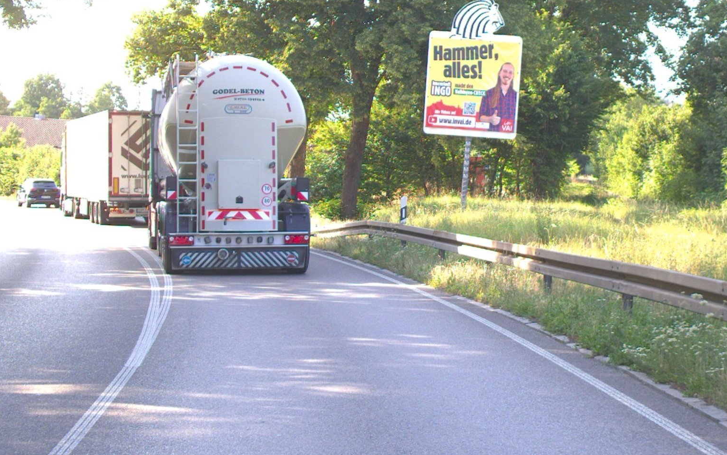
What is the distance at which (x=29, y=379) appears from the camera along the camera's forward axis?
13081mm

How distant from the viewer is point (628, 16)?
241 feet

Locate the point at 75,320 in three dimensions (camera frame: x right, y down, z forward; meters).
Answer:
(-3.22, 1.03, 18.27)

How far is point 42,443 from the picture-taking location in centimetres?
974

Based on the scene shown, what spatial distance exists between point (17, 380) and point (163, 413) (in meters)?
2.33

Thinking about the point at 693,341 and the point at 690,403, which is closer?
the point at 690,403

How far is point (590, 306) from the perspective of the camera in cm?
1687

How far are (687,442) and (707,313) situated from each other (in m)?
3.84

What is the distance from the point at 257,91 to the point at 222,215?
86.1 inches

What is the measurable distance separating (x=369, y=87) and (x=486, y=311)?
25.8m

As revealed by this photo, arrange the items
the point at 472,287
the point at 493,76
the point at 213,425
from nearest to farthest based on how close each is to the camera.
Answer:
the point at 213,425
the point at 472,287
the point at 493,76

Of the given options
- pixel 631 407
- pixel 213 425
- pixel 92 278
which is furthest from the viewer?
pixel 92 278

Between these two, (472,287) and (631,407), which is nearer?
(631,407)

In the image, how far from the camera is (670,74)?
76063 mm

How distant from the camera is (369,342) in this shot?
52.7 ft

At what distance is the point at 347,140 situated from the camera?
53.8 meters

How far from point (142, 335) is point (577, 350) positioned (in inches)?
172

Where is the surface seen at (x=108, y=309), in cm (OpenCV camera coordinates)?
(-309, 98, 1982)

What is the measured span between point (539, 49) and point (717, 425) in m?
35.0

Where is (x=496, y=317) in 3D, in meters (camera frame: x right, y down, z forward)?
(1.57, 1.06, 19.35)

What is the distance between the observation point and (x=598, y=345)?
15.2m

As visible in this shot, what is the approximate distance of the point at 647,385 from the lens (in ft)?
41.8

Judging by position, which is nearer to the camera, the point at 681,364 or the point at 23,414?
the point at 23,414
